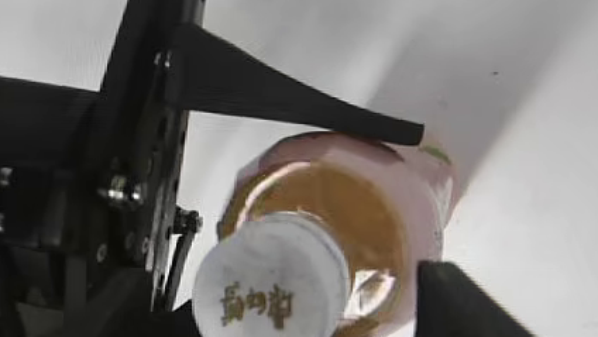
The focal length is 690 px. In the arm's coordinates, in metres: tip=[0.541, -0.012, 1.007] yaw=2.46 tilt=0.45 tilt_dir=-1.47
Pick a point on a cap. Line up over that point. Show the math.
Cap: pixel (270, 308)
Where the gripper would land: (305, 296)
Gap right in the image ≈ -0.007 m
Gap up in the image ≈ -0.002 m
Image right, in the arm's axes = (cos(yaw), sin(yaw)) = (cos(2.46), sin(2.46)) = (-0.777, 0.630)
Image up, in the arm's axes = (-sin(yaw), cos(yaw)) = (-0.630, -0.777)
Move = gap right × image right + gap up × image up = -0.007 × (-0.777, 0.630) + (-0.002) × (-0.630, -0.777) = (0.007, -0.003) m
New position = tip + move = (0.541, -0.012) + (0.007, -0.003) = (0.548, -0.015) m
Length of the move = √(0.007² + (-0.003)²) = 0.008 m
Lined up before the move (within 0.02 m)? 0.008 < 0.02, so yes
